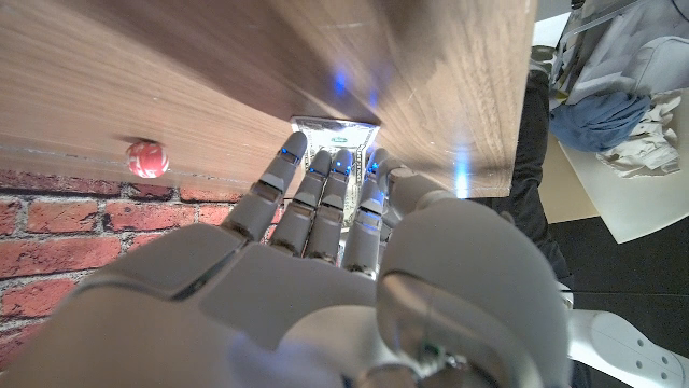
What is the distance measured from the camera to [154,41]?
98mm

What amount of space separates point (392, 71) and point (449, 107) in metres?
0.054

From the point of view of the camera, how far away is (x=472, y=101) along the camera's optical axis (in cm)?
14.0

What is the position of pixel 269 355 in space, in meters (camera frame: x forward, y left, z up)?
(0.052, 0.017, -0.031)

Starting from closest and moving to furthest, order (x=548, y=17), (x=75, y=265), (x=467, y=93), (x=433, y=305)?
(x=433, y=305)
(x=467, y=93)
(x=75, y=265)
(x=548, y=17)

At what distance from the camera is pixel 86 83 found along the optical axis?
0.430ft

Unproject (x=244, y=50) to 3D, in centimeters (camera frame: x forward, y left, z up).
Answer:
(10.0, 4.3, 5.9)

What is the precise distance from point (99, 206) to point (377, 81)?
672 millimetres

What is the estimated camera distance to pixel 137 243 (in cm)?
55.8

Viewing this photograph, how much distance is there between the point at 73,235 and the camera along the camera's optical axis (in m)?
0.478

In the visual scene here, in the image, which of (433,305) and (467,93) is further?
(467,93)

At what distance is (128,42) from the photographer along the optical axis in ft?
0.323

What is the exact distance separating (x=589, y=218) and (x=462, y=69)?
1.886 metres

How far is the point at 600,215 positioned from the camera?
4.217 feet

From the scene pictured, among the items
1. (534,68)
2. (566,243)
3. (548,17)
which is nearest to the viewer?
(548,17)

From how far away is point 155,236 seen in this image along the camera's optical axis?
592 millimetres

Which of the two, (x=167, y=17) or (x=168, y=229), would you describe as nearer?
(x=167, y=17)

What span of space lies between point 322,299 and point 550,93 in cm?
153.0

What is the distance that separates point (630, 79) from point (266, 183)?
151.5 cm

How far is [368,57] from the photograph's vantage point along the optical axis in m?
0.103

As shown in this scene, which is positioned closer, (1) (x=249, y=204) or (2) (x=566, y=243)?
(1) (x=249, y=204)

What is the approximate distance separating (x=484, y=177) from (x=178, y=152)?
0.426 m

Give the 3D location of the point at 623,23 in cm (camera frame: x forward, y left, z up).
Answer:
(82.0, -94.3, 56.6)
